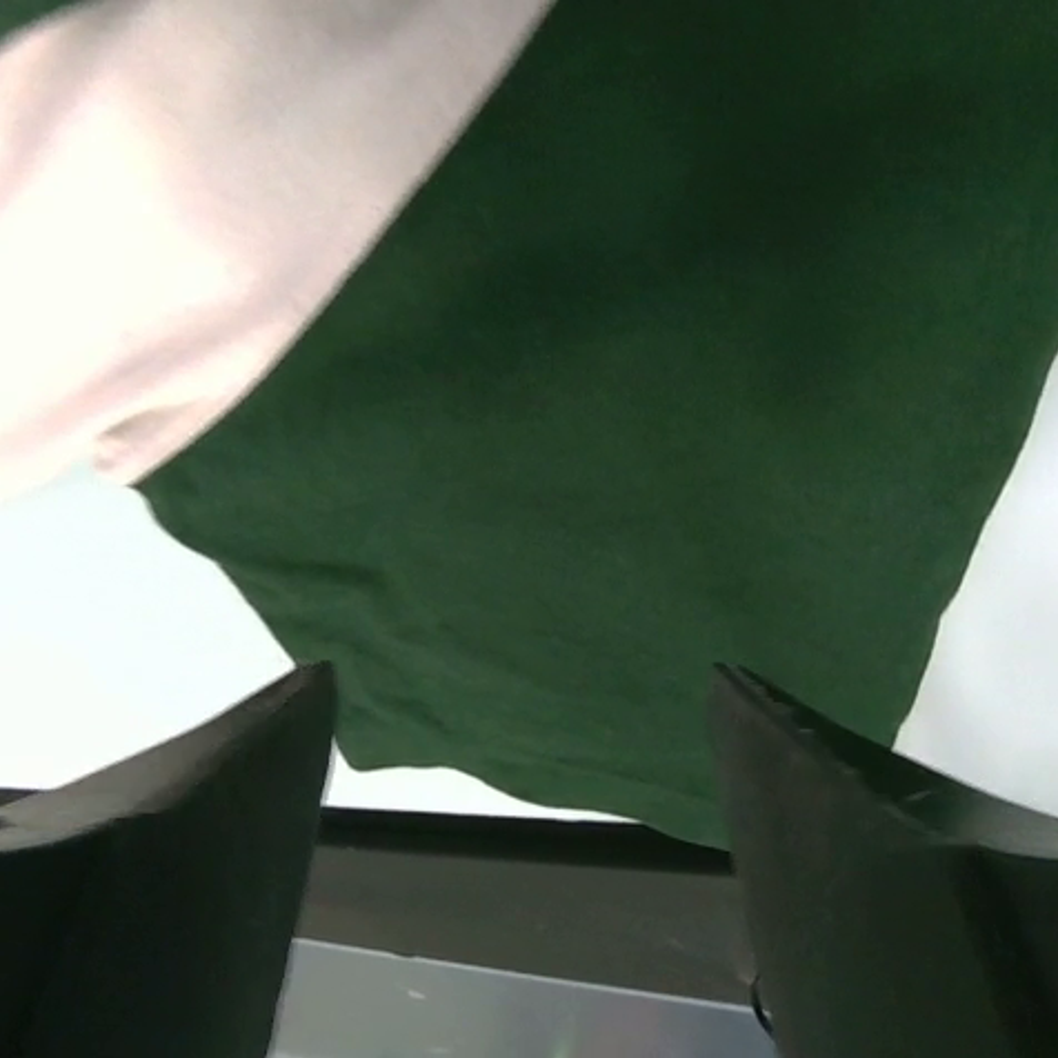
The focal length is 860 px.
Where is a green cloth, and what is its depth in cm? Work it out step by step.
Location: (672, 394)
Edge pixels: (402, 215), (1002, 478)
Size in pixels = sqrt((1002 - 402)^2 + (478 - 215)^2) = 655 px
Physical size ≈ 13.1 cm
Distance = focal length * physical size / size in pixels = 860 * 13.1 / 655 = 17.2 cm
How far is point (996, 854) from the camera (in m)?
0.061
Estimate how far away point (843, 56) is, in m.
0.126
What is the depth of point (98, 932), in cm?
6.8
